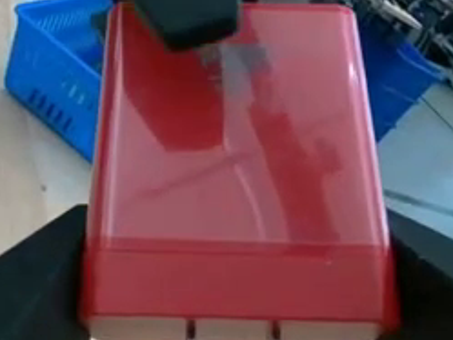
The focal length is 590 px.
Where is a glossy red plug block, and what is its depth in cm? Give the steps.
Position in the image: (239, 239)
Edges: (93, 177), (377, 177)
Span in the image = 377 − 93 = 284 px
Physical span ≈ 4.3 cm
Depth = focal length × physical span ÷ span in the image = 590 × 4.3 ÷ 284 = 8.9 cm
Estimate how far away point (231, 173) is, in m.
0.09
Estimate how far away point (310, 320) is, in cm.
8.0
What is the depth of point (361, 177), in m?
0.09
